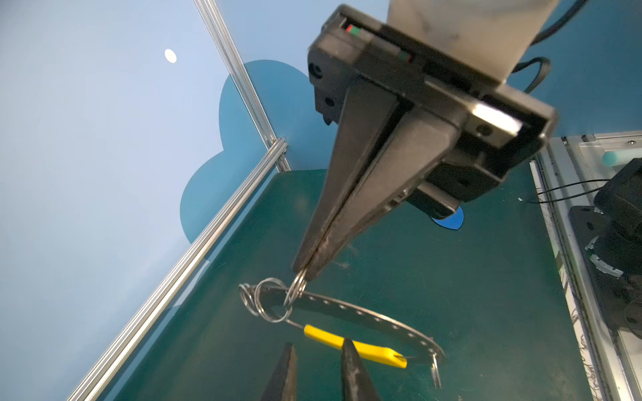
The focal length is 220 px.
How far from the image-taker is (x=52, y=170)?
14.08 inches

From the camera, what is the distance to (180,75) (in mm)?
528

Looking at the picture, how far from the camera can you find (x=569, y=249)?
0.356 meters

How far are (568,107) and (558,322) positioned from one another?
0.431m

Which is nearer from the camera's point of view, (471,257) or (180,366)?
(471,257)

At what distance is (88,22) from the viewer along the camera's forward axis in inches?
15.53

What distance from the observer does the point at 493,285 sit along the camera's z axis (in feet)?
1.180

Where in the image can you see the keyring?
(365, 318)

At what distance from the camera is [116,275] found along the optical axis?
44.4cm

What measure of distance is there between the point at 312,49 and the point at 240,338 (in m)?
0.468

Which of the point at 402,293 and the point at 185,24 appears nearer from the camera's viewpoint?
the point at 402,293

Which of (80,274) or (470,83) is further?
(80,274)

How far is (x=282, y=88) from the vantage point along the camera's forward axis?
64.3 cm

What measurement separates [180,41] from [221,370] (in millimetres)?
669

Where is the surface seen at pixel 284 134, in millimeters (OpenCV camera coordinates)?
(-108, -273, 750)

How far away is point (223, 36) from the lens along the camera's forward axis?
23.11 inches

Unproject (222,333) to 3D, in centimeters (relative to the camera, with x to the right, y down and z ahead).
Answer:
(-19.2, 21.1, 46.2)

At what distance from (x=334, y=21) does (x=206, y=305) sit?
1.867 ft
